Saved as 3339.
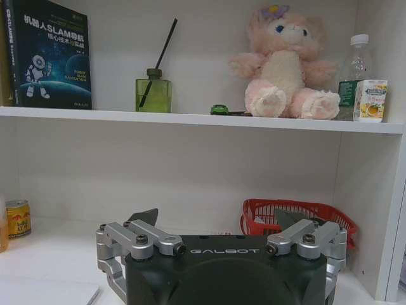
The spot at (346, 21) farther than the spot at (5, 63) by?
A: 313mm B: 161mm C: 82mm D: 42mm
C: 82mm
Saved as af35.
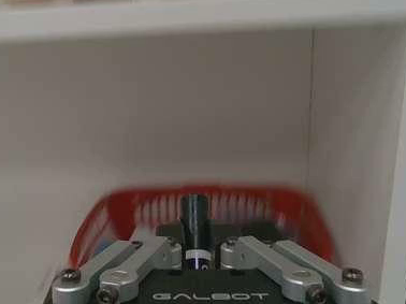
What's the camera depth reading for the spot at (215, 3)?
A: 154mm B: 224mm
B: 224mm
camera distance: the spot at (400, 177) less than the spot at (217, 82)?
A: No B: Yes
B: Yes
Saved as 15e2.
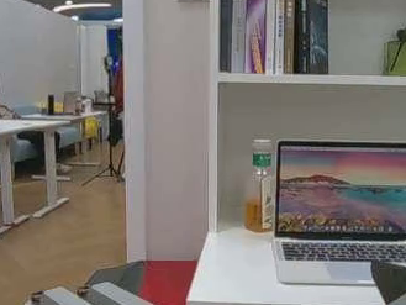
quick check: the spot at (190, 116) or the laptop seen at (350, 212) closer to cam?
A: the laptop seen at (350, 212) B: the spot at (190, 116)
A: the laptop seen at (350, 212)
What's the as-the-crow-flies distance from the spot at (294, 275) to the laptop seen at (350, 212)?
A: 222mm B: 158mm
A: 222mm
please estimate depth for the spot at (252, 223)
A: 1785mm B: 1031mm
B: 1031mm
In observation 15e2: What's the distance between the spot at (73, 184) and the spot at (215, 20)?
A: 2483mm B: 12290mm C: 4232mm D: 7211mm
C: 4232mm
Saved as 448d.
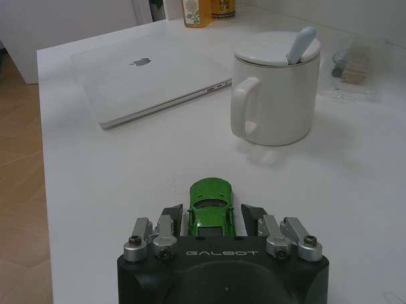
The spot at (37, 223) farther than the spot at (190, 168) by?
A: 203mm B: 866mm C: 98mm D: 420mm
B: 866mm
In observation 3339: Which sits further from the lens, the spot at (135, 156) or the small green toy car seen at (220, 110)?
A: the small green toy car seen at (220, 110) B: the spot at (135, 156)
B: the spot at (135, 156)
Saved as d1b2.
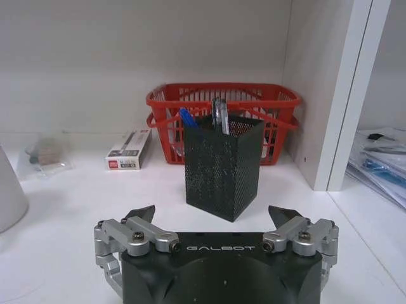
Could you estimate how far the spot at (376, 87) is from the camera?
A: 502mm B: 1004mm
A: 502mm
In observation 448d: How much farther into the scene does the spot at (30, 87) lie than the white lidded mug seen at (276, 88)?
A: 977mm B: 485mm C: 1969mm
C: 1969mm
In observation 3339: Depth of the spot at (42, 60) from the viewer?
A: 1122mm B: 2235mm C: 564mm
C: 564mm
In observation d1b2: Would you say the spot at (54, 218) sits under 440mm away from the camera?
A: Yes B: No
A: Yes
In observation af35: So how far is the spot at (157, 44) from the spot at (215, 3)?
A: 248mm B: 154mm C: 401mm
A: 248mm
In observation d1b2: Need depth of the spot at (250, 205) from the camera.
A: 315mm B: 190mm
A: 315mm
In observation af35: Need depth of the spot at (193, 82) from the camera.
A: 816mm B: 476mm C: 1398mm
B: 476mm
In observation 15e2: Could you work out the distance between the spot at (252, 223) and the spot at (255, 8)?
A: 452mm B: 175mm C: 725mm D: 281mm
A: 452mm
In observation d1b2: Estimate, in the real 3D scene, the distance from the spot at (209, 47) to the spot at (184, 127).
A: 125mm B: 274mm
B: 274mm
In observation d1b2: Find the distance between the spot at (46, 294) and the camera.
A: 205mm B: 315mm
A: 205mm
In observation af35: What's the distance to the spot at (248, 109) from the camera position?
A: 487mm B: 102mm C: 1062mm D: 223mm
A: 487mm
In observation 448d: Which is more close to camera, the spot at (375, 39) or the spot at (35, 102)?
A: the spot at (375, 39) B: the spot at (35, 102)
A: the spot at (375, 39)
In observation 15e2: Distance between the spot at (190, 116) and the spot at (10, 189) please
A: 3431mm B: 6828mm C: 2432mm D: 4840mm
C: 2432mm
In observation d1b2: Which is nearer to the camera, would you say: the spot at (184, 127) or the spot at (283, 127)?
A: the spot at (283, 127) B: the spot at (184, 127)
B: the spot at (184, 127)
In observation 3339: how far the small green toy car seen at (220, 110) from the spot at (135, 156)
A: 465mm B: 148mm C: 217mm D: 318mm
D: 318mm
